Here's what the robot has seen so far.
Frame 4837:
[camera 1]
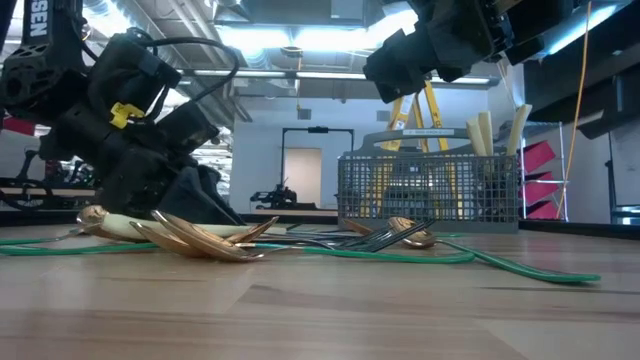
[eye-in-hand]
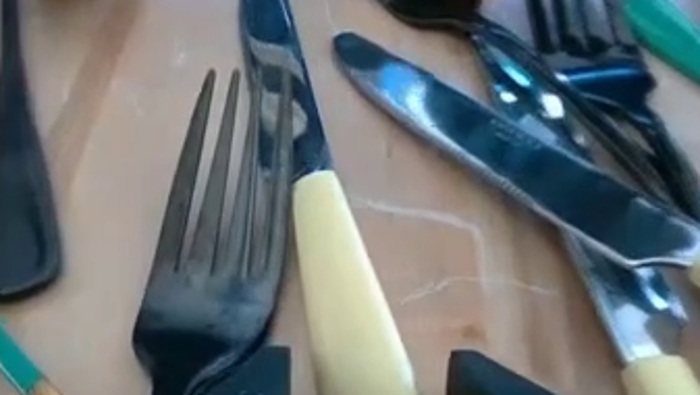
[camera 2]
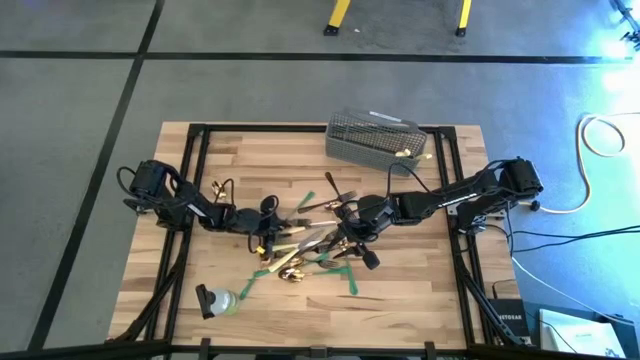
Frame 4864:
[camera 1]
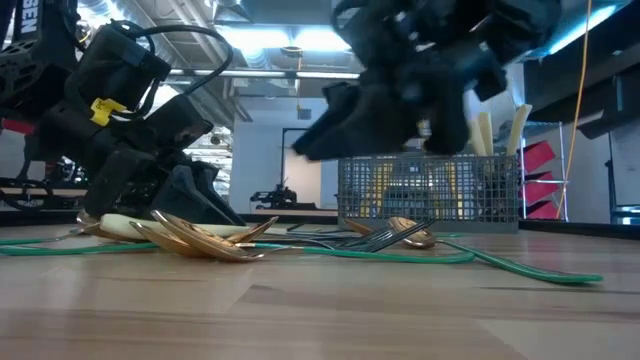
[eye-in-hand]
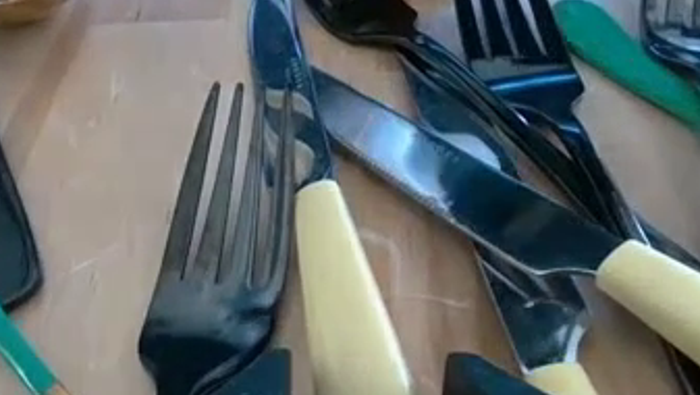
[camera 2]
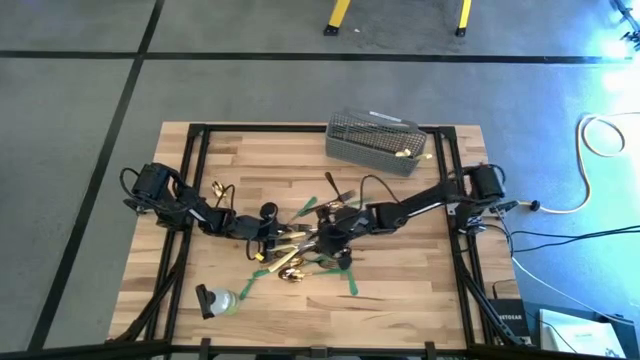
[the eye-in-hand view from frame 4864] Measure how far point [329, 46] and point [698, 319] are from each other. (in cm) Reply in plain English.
Estimated: 11.6cm.
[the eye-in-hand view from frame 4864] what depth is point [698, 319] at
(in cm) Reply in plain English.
Roughly 10.7cm from the viewpoint.
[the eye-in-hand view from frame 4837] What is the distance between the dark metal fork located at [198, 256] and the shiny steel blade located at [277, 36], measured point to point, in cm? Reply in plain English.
About 6.4cm apart.
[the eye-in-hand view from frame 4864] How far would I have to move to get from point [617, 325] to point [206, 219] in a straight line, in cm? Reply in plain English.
I get 8.2cm.
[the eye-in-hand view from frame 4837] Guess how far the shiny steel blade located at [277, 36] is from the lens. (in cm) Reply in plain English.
The camera is 15.6cm from the shiny steel blade located at [277, 36].
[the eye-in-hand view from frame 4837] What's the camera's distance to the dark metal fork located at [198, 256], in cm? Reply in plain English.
11.3cm.
